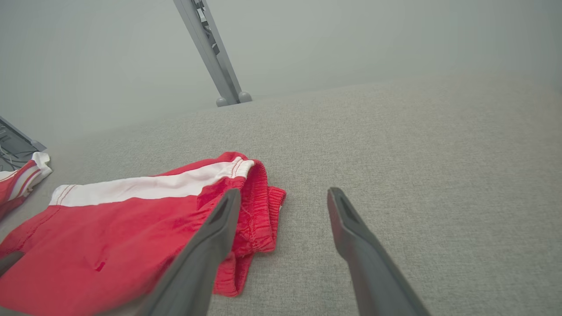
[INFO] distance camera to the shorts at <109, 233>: 21 centimeters.
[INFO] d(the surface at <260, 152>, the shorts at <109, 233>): 18 centimeters.
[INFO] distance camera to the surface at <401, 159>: 22 centimeters.
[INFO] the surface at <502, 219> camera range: 16 centimeters.
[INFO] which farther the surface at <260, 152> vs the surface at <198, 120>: The surface at <198, 120>.
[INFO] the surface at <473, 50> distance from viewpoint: 52 centimeters.
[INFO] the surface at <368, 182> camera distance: 21 centimeters.
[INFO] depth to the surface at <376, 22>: 50 centimeters.
